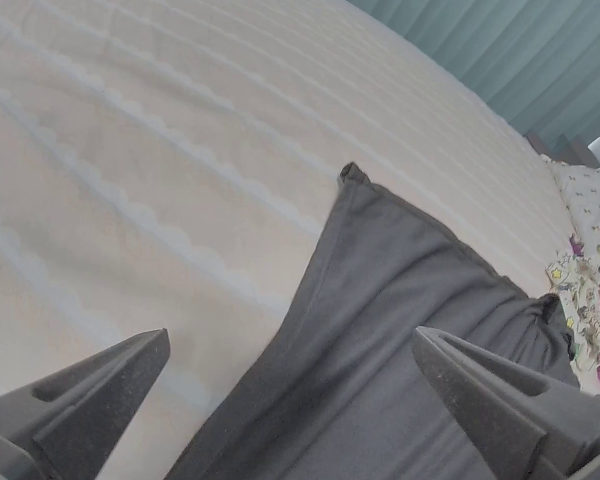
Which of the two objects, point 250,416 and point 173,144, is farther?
point 173,144

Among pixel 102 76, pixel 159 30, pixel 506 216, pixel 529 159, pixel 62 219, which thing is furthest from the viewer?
pixel 529 159

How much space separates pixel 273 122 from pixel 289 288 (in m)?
0.180

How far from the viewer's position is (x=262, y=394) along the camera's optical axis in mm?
155

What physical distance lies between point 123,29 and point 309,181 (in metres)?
0.321

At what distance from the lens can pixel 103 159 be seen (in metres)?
0.170

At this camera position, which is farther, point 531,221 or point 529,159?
point 529,159

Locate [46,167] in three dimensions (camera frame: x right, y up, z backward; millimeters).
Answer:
(-190, 48, -144)

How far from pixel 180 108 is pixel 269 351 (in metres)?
0.228

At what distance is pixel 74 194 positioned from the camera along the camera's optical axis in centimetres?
15.0

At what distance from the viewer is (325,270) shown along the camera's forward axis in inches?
8.37

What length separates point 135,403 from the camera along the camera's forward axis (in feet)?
0.234

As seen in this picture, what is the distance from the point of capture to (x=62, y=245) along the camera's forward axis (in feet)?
0.444

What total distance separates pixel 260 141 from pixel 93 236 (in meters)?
0.171

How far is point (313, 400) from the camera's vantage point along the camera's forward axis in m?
0.166

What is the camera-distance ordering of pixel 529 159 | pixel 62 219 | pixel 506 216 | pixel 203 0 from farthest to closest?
pixel 529 159 → pixel 506 216 → pixel 203 0 → pixel 62 219

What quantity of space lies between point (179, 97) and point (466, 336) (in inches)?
15.23

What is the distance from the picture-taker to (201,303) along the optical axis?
16.6 cm

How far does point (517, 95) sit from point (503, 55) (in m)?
0.250

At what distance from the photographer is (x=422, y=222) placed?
0.290 m

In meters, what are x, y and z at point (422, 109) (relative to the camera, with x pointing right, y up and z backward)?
(0.263, 0.268, -0.492)

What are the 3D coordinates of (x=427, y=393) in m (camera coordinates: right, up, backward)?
(0.108, -0.133, -0.202)

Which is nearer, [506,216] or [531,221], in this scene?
[506,216]
